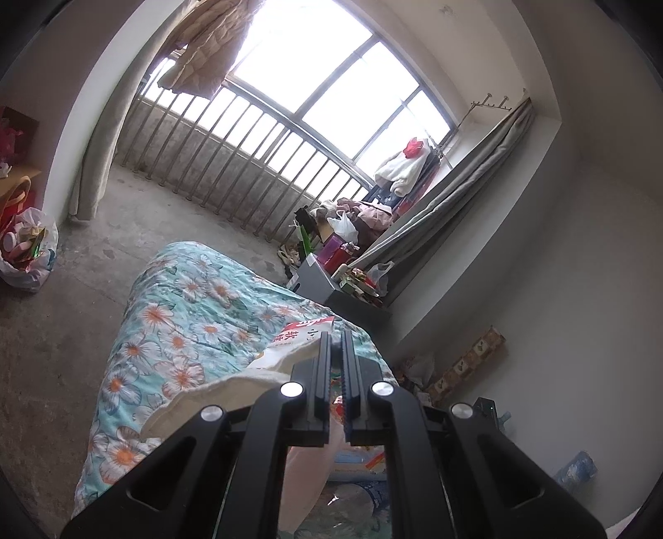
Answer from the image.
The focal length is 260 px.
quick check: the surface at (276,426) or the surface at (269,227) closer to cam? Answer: surface at (276,426)
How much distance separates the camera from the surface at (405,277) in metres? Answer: 1.79
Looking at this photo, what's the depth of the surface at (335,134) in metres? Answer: 2.23
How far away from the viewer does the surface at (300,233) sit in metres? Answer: 1.82
